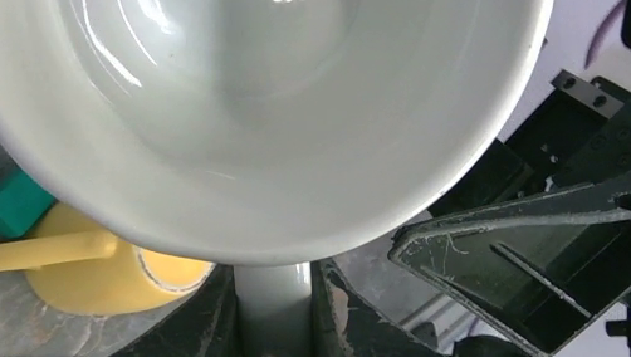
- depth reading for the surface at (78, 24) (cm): 10
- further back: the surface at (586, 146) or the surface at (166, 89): surface at (586, 146)
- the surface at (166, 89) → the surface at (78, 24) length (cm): 2
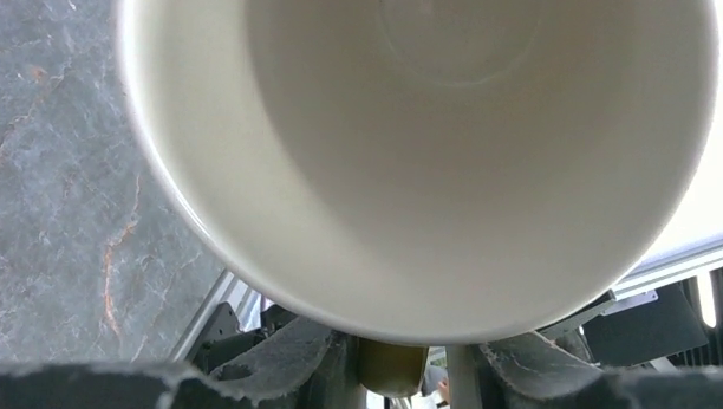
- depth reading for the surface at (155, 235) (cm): 54
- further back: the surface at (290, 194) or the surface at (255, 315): surface at (255, 315)
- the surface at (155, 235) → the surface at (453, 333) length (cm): 51
